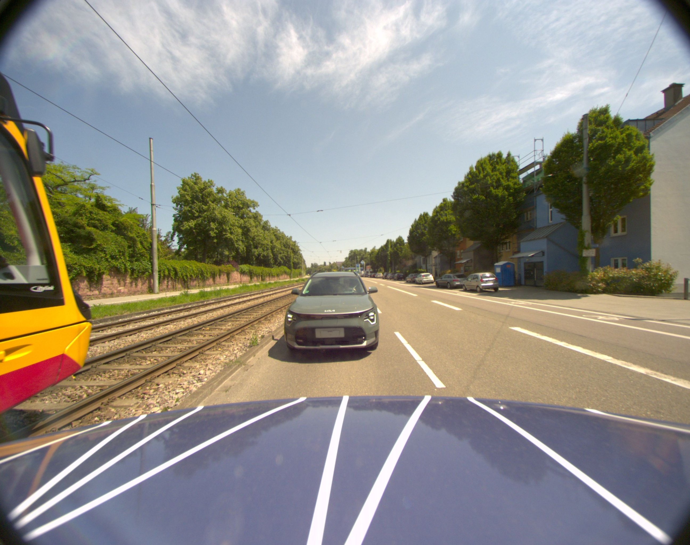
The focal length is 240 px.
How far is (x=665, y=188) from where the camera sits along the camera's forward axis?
14.3 metres

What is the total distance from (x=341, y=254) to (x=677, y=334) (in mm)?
41395

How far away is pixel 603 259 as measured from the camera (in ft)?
55.9

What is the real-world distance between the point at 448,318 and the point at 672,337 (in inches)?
201

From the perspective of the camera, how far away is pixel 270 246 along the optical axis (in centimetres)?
5493

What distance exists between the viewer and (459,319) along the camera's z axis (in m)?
8.13

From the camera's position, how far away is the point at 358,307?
15.5ft

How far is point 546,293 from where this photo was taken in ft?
52.2

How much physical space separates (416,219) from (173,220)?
4253 cm

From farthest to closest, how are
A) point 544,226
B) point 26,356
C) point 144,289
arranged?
point 544,226, point 144,289, point 26,356

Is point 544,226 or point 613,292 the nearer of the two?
point 613,292

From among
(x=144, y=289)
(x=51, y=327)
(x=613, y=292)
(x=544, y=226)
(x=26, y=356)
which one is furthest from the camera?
(x=544, y=226)

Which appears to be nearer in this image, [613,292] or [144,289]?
[613,292]

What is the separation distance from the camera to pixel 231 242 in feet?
113

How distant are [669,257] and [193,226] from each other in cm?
4316

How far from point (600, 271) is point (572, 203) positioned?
14.4 feet

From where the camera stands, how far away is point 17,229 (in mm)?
2186

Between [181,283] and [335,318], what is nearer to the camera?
[335,318]

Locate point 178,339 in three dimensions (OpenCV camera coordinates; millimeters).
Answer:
(-4549, 1724, 6552)

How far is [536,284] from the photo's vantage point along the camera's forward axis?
20.0m

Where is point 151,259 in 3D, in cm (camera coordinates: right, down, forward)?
(-1509, -124, 1878)

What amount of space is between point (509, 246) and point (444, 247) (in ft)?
29.7

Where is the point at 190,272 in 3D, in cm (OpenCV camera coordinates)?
(-1472, -21, 2289)
